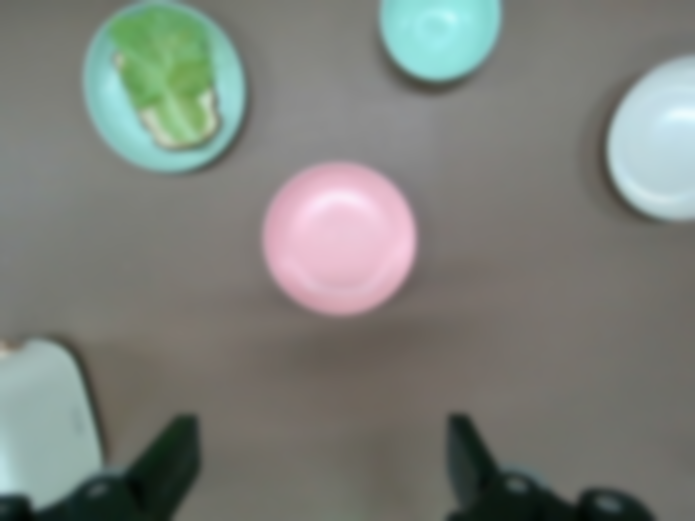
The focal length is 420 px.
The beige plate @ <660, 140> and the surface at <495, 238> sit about 234 mm from each other.
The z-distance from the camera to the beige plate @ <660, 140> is 527 mm.
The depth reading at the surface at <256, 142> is 554 mm.
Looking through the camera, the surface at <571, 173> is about 550 mm away.
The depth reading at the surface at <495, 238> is 567 mm.
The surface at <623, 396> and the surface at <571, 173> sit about 331 mm from each other.
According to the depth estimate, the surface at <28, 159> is 561 mm from the camera.
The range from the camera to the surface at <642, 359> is 590 mm.
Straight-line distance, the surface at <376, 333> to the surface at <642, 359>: 378 mm.
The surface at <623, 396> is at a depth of 600 mm.
